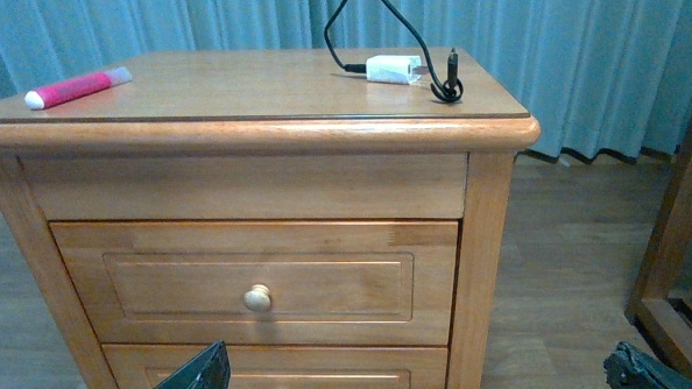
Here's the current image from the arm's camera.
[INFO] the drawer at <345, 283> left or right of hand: left
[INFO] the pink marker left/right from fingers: 11 inches left
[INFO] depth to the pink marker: 15 inches
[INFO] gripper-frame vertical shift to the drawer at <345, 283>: 7 inches down
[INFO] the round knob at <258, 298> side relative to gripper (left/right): left
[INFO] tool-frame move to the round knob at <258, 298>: 5 inches left, then 7 inches down, then 11 inches forward
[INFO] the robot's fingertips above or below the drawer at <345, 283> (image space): below
